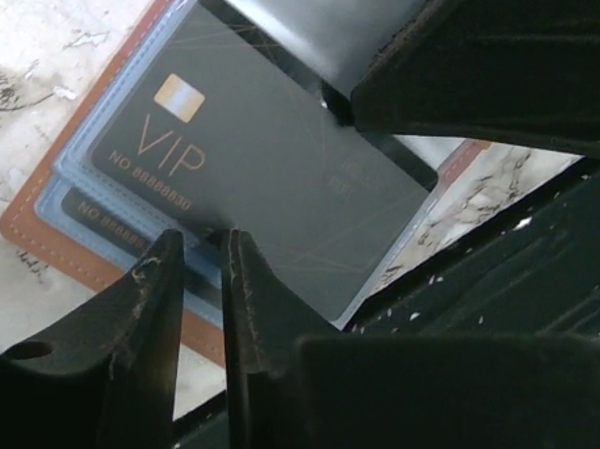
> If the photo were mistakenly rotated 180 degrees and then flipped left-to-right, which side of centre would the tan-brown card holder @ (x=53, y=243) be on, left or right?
left
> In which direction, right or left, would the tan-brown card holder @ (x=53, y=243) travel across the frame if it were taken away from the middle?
left
